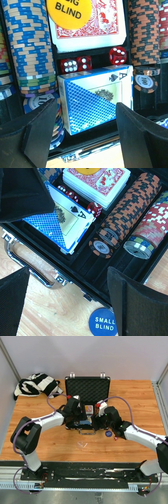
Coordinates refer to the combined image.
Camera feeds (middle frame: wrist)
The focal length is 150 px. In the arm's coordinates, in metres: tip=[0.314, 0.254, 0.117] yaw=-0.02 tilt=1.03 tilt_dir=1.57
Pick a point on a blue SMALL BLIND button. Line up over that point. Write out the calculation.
Blue SMALL BLIND button: at (102, 323)
Spot straight below the gripper: (72, 272)
Error right in the picture ≈ 0.045 m
Error up in the picture ≈ -0.080 m
Picture right, in the arm's axes = (cos(yaw), sin(yaw)) = (cos(-0.02), sin(-0.02)) = (1.000, -0.020)
Picture up, in the arm's axes = (-sin(yaw), cos(yaw)) = (0.020, 1.000)
Move = error right × picture right + error up × picture up = 0.045 × (1.000, -0.020) + (-0.080) × (0.020, 1.000) = (0.043, -0.081) m
Target = tip + move = (0.314, 0.254) + (0.043, -0.081) = (0.357, 0.173) m
Length of the move = √(0.043² + (-0.081)²) = 0.092 m
Lined up already (within 0.02 m)? 0.092 ≥ 0.02, so no
